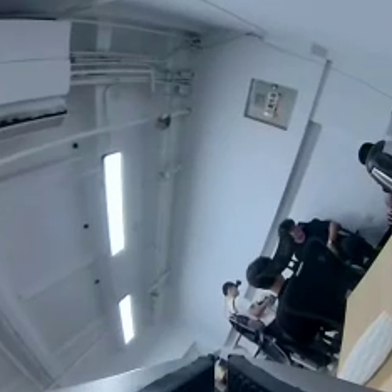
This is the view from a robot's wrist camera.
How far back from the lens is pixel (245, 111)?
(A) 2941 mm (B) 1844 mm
(A) 2941 mm
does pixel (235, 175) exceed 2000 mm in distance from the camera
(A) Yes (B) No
(A) Yes
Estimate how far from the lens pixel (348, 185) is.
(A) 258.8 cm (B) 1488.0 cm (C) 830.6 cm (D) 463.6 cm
(A) 258.8 cm
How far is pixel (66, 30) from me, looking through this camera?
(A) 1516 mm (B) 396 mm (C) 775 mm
(A) 1516 mm
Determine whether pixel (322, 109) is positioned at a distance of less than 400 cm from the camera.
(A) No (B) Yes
(B) Yes
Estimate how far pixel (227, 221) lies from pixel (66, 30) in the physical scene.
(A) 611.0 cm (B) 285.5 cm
(B) 285.5 cm
